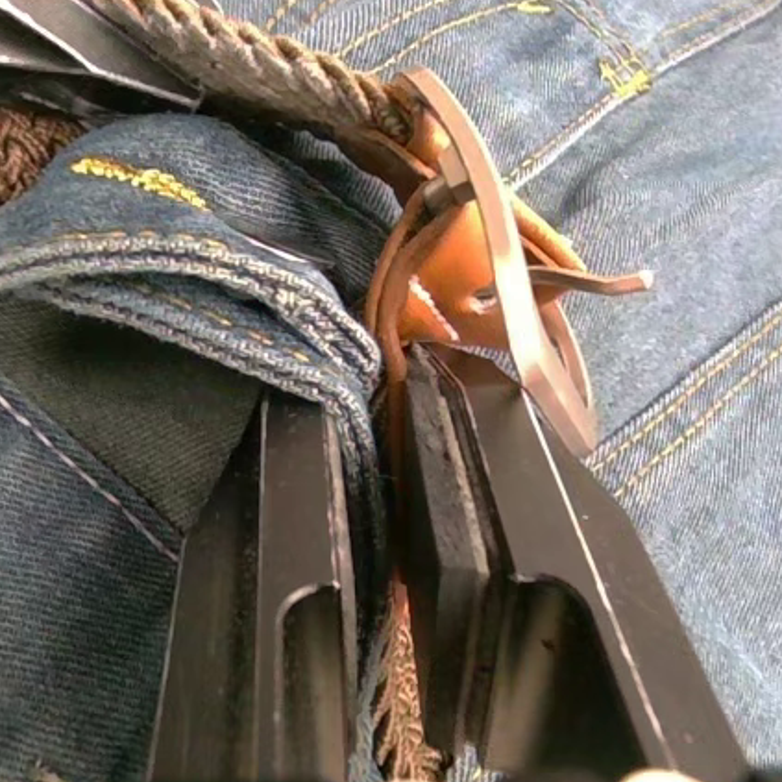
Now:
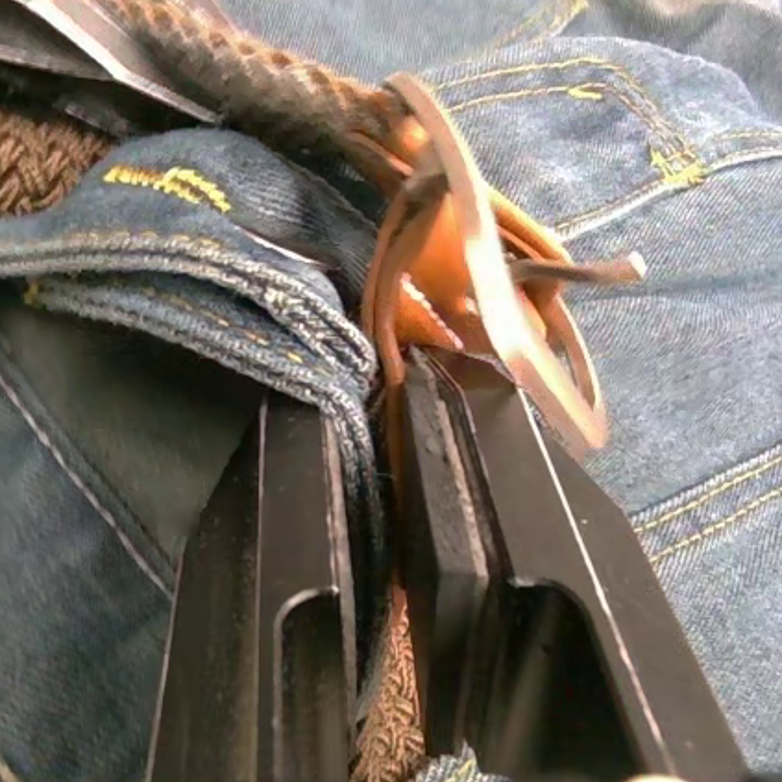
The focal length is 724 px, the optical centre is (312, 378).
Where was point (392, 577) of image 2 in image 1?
on the gripper
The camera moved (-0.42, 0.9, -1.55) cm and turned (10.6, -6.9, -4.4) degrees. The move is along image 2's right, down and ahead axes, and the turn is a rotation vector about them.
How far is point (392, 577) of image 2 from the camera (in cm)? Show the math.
Same point in image 1: it moves with the camera, so can't triangulate
Depth: about 7.6 cm
